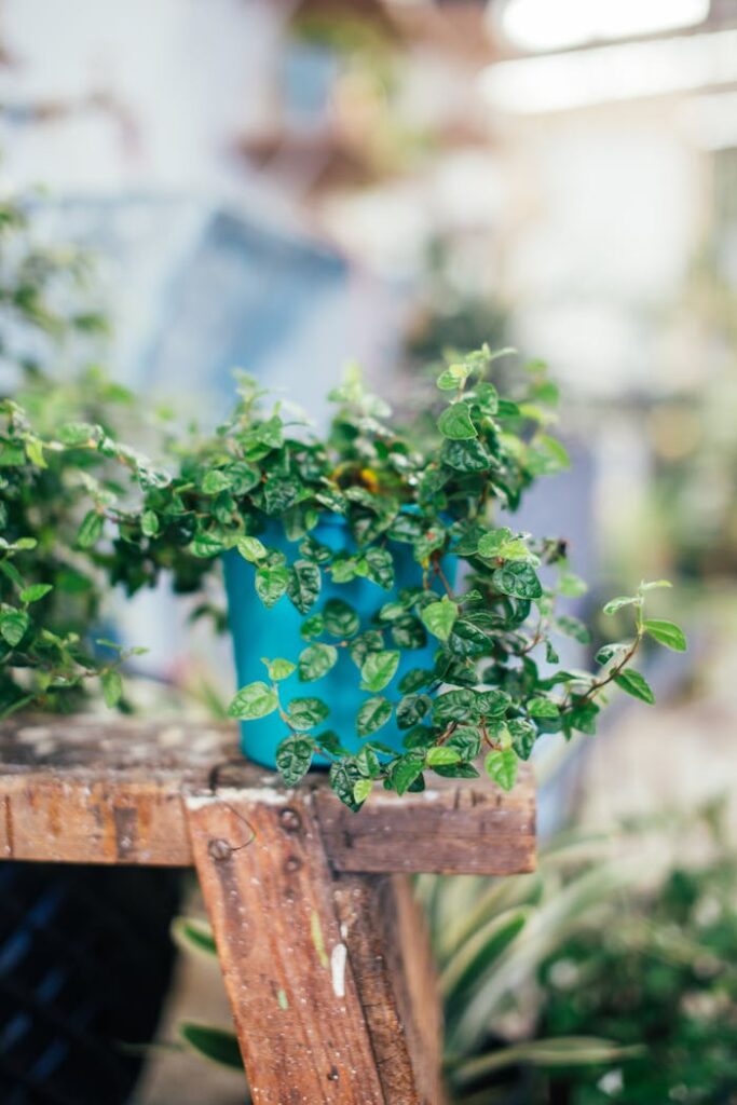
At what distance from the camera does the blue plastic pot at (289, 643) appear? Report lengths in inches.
25.2 in
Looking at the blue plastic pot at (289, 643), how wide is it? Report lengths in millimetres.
125 mm
